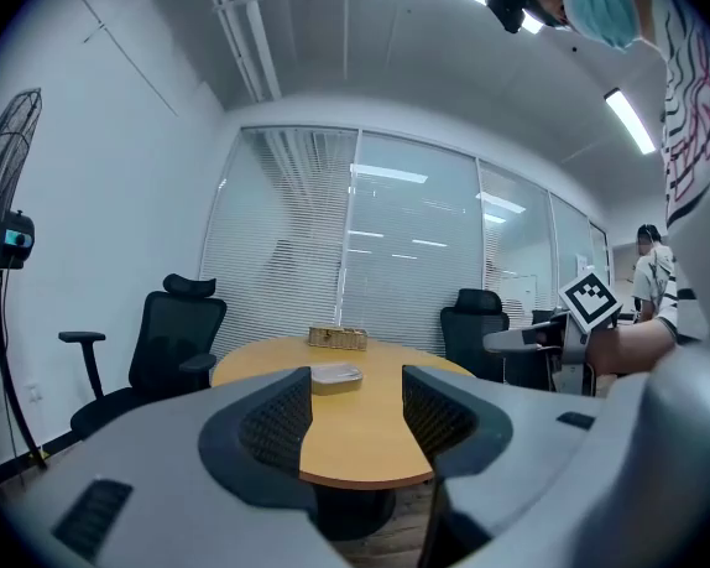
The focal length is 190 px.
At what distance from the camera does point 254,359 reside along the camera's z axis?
2.160ft

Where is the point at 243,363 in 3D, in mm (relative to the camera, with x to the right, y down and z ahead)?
(-409, 291, 604)

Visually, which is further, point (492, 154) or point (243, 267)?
point (492, 154)

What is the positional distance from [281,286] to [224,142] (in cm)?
144.2

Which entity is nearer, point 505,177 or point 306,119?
point 306,119

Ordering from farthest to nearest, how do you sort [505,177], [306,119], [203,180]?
[505,177], [306,119], [203,180]

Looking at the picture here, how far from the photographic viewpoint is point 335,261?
4.245 ft

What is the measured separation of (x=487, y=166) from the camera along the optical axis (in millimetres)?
1422

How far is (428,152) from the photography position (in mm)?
1383

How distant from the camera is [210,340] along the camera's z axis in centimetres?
89.4

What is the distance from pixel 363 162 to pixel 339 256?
80.5 cm

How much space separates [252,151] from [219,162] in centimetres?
30.7

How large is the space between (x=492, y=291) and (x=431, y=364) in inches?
33.82

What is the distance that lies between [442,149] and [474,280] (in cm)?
123.9

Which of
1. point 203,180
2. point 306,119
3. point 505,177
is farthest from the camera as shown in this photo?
point 505,177

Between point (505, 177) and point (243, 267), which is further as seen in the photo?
point (505, 177)

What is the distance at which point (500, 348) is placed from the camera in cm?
20.3

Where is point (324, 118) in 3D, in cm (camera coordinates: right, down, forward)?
(-28.4, -147.5, 131.9)

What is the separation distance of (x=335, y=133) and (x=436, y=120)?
1.029 m

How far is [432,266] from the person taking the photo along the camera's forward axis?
4.383 ft

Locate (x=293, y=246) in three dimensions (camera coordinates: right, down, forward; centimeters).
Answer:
(-43.7, -26.3, 128.3)

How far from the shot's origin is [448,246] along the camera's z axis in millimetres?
1351

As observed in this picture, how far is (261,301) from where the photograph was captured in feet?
4.113
